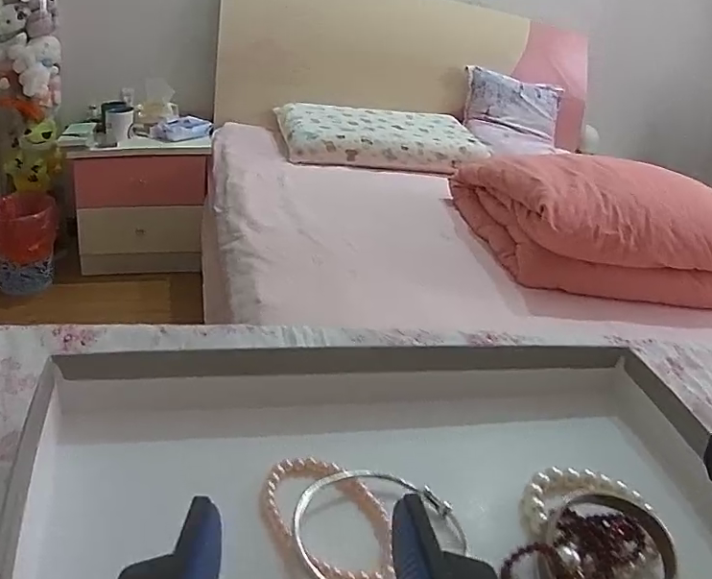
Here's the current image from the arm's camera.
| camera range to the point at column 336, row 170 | 1.71 meters |
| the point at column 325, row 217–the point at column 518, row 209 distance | 0.45 meters |
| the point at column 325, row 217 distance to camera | 1.39 meters |
